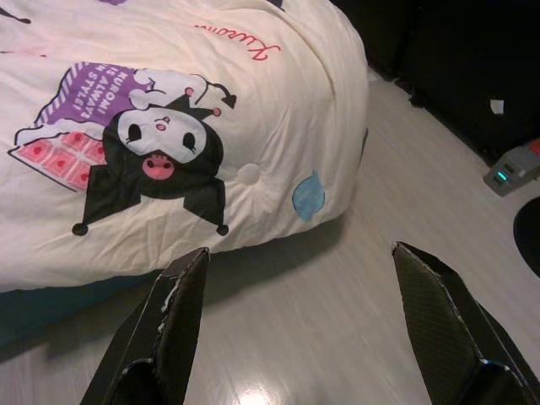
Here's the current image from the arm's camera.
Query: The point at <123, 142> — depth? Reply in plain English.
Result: The z-distance from the camera to the point at <123, 142> is 431 millimeters.
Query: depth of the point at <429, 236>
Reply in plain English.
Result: The point at <429, 236> has a depth from the camera of 952 millimeters.
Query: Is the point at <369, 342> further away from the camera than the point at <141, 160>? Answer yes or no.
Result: Yes
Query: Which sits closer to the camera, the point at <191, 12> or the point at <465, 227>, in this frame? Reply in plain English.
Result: Of the point at <191, 12> and the point at <465, 227>, the shallower in depth is the point at <191, 12>.
